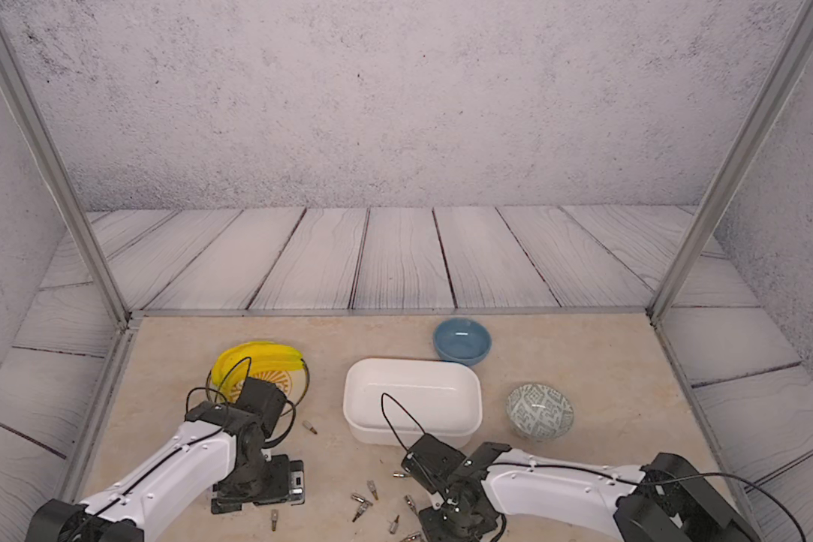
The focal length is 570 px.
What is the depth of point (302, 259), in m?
1.16
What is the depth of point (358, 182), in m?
1.04
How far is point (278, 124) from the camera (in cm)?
95.6
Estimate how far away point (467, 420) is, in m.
1.05
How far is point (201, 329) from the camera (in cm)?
121.6
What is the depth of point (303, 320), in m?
1.23
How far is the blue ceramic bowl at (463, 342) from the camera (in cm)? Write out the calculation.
True size ~ 11.6 cm
Opposite edges: (434, 342), (492, 342)
Size in pixels = 492 - 434 = 58 px
Distance from the camera = focal length * true size / size in pixels = 570 * 11.6 / 58 = 114.0 cm
